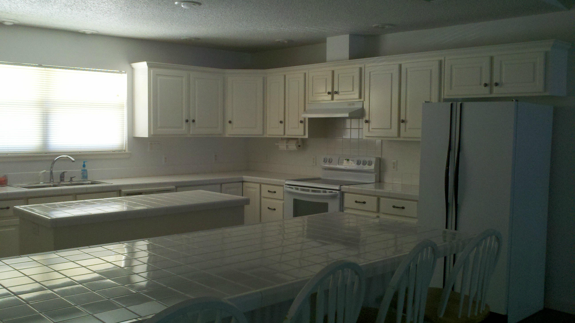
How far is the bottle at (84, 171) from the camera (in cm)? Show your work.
Endpoints: (84, 160), (84, 180)
Actual size ≈ 21.4 cm
Size in the image = 180 - 160 = 20 px
Focal length ≈ 460 px
Depth = focal length * actual size / size in the image = 460 * 21.4 / 20 = 492.2 cm
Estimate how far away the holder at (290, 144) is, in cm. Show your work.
Endpoints: (275, 143), (302, 144)
Actual size ≈ 32.6 cm
Size in the image = sqrt((302 - 275)^2 + (144 - 143)^2) = 27 px
Depth = focal length * actual size / size in the image = 460 * 32.6 / 27 = 555.4 cm
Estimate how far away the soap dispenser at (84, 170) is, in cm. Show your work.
Endpoints: (84, 161), (84, 180)
Actual size ≈ 21.2 cm
Size in the image = 180 - 161 = 19 px
Depth = focal length * actual size / size in the image = 460 * 21.2 / 19 = 513.3 cm
